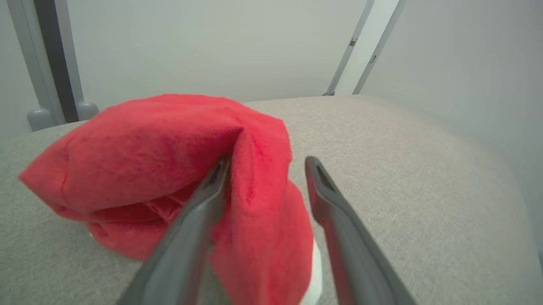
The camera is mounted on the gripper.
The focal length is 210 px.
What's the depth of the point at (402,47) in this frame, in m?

0.783

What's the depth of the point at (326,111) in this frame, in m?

0.413

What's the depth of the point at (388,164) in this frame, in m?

0.297

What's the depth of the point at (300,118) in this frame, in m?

0.352

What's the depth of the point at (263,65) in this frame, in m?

0.745

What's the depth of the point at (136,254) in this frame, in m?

0.125

